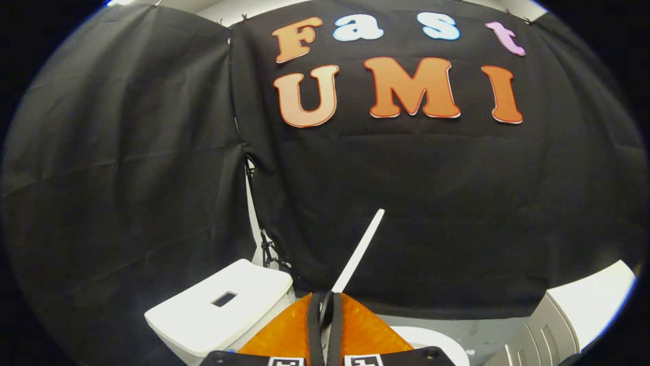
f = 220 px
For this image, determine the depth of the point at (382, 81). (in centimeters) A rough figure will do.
88 centimeters
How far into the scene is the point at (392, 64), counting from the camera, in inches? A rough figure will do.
33 inches
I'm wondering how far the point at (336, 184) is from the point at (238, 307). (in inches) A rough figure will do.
32 inches
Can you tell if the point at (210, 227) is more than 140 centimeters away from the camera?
no
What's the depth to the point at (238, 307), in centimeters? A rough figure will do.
41 centimeters
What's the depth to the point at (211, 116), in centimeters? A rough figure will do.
113 centimeters
